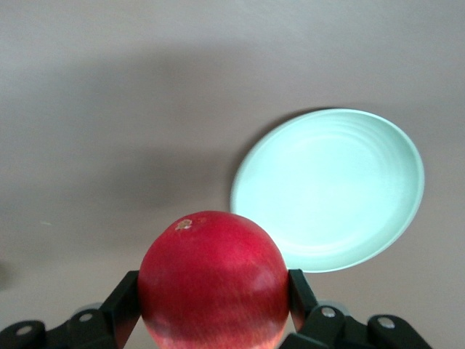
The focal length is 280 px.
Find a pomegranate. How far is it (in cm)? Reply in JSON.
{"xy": [212, 281], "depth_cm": 11.6}
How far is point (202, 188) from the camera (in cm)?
34.8
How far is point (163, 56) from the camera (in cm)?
28.3
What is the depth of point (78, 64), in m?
0.286
